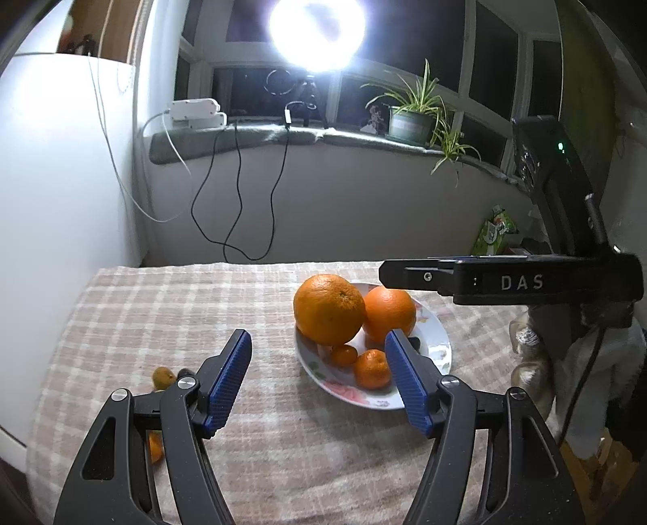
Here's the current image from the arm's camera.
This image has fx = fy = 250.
Report the depth value at the surface at [437, 156]. (in mm)

627 mm, roughly.

What is the depth value of the surface at [234, 228]? (in mm)

614 mm from the camera.

Estimate the distance from the camera to the surface at [342, 259]. (in mm)

Maybe 767 mm.

What distance is there between the surface at [437, 156] and the surface at [474, 162]? (in mm)

Approximately 189 mm.

Check: the surface at [485, 91] nearer than 600 mm to camera?

Nope

If I drew a straight line from the surface at [346, 382] to the surface at [485, 91], how long would it be? (in mm)

approx 2057 mm

Length of the straight line joining the surface at [342, 259] and the surface at [234, 228]? (in mm)

It comes to 338 mm.

